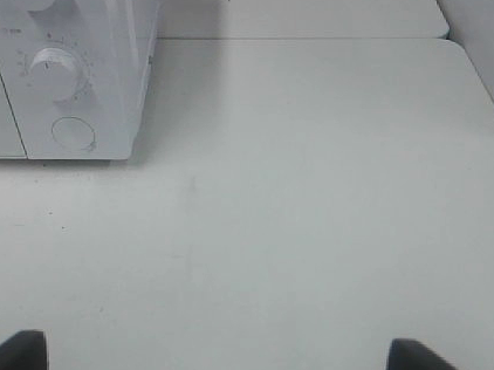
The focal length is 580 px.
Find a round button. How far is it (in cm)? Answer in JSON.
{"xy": [73, 135], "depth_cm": 49.6}
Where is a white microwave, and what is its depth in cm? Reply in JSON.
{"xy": [119, 34], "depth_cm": 45.6}
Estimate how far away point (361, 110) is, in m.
0.587
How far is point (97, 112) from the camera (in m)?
0.481
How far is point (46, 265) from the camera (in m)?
0.456
